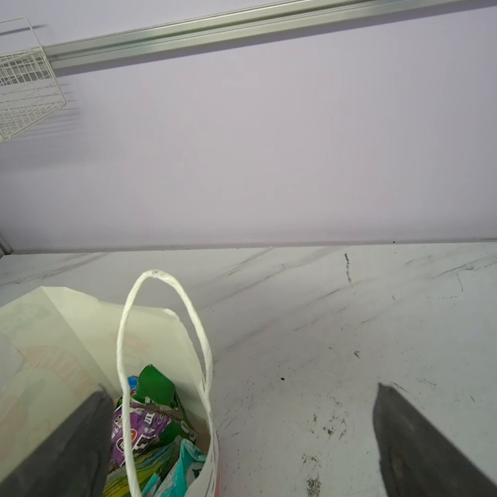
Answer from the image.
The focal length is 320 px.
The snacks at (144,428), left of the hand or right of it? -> It's left for the snacks at (144,428).
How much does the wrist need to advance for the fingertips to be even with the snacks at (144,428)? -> Approximately 11.7 cm.
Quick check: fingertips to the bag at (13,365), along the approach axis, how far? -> The bag at (13,365) is 13.3 cm ahead.
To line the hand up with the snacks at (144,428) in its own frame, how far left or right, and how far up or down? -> The gripper should go 8.3 cm to the left and 19.8 cm down.
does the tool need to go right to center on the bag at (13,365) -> No
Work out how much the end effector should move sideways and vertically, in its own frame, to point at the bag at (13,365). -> The alignment correction needed for the bag at (13,365) in the gripper's frame is 19.3 cm to the left and 13.9 cm down.
